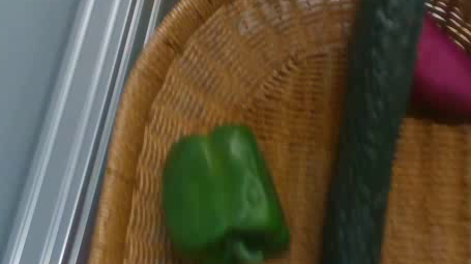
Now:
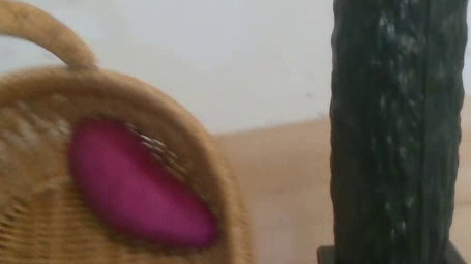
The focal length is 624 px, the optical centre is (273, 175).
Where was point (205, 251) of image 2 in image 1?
out of view
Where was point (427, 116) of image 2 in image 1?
out of view
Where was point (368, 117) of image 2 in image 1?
moved
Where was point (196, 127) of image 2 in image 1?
out of view
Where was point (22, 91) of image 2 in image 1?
out of view
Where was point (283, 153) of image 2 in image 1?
out of view
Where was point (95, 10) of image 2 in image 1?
out of view
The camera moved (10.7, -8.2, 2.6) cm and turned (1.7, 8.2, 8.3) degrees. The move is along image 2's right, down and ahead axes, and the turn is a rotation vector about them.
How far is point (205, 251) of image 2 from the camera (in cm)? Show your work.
In image 1: out of view, so can't triangulate
Depth ≈ 37.9 cm
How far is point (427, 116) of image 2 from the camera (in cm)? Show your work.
In image 1: out of view, so can't triangulate
Depth ≈ 14.3 cm
